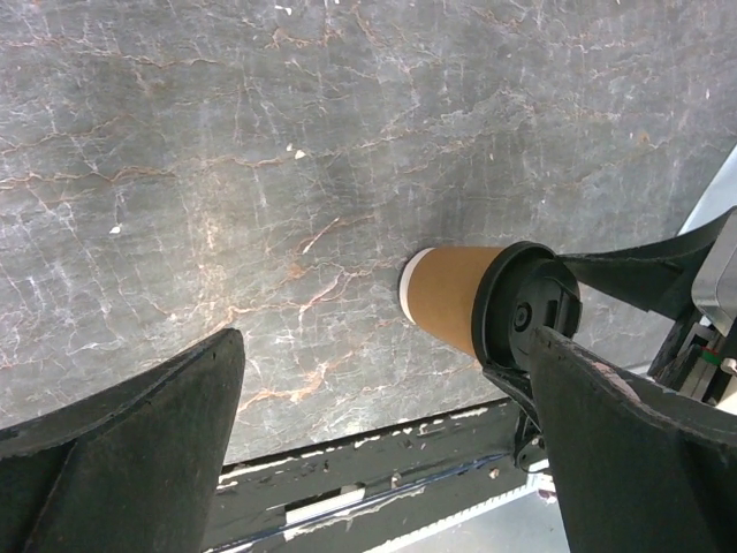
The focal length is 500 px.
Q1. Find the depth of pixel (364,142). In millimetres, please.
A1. 327 millimetres

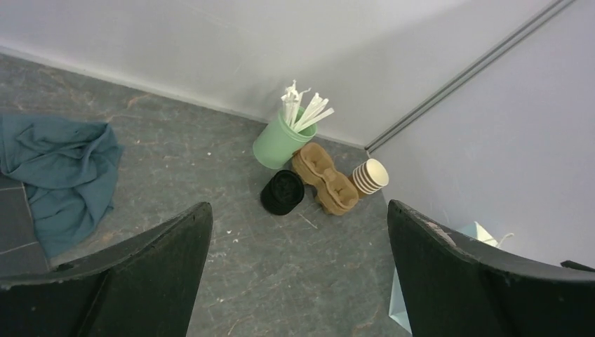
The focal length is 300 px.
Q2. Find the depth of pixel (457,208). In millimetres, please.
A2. 913 millimetres

